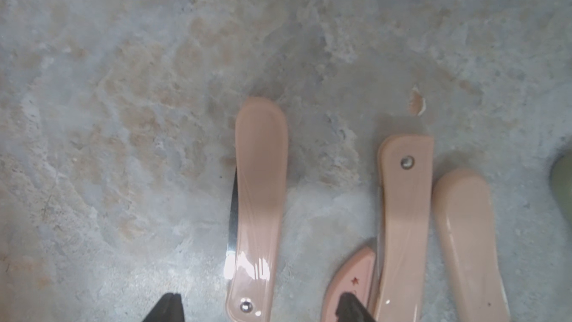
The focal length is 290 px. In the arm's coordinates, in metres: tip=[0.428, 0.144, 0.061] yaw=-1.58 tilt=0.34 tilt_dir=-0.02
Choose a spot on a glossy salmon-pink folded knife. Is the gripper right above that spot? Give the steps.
Glossy salmon-pink folded knife: pixel (258, 208)
Where the gripper would land: (259, 247)
Error right in the picture ≈ 0.000 m
Error up in the picture ≈ 0.018 m
Picture right, in the arm's axes = (cos(yaw), sin(yaw)) = (cos(-1.58), sin(-1.58)) = (-0.009, -1.000)
Picture up, in the arm's axes = (-sin(yaw), cos(yaw)) = (1.000, -0.009)
Move = error right × picture right + error up × picture up = 0.000 × (-0.009, -1.000) + 0.018 × (1.000, -0.009) = (0.018, 0.000) m
Goal = tip + move = (0.428, 0.144) + (0.018, 0.000) = (0.446, 0.144) m
Length of the move = √(0.018² + 0.000²) = 0.018 m
Lined up (within 0.02 m)? 0.018 < 0.02, so yes
